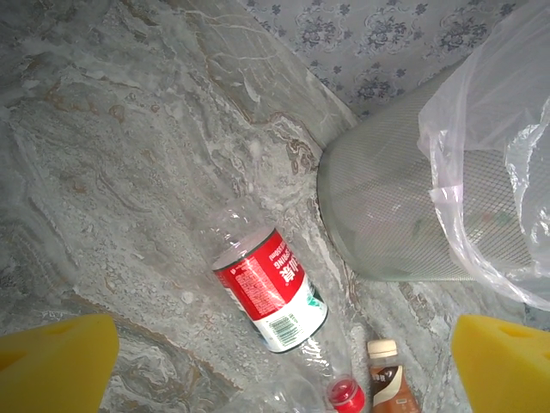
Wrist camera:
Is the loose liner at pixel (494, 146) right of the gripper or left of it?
right
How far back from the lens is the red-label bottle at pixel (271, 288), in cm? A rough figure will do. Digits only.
27
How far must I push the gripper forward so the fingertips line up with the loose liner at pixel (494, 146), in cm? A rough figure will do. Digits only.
17
